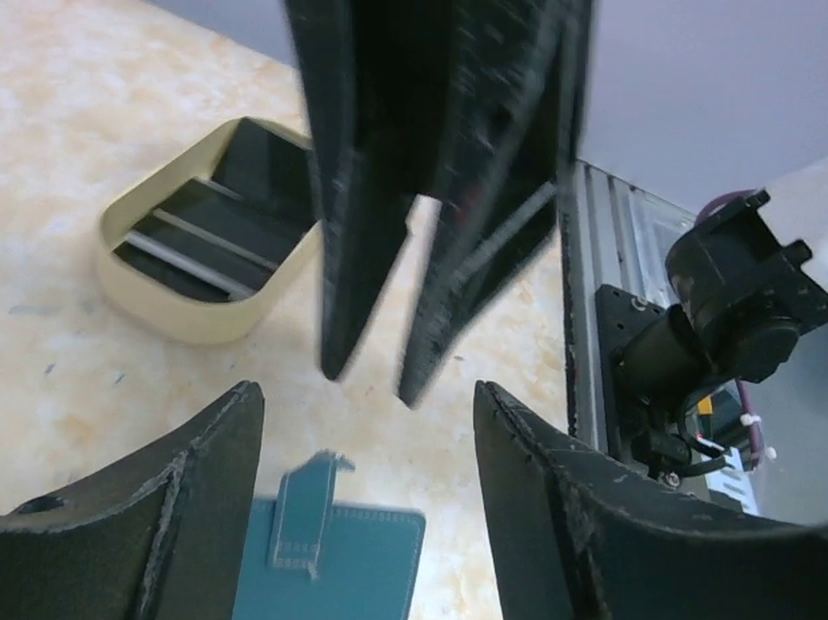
Question: I want to know how far the blue stitched leather case @ (330,554) is from the camera. (Unit: cm) Answer in a sentence.
Answer: In camera coordinates, the blue stitched leather case @ (330,554) has a depth of 23 cm.

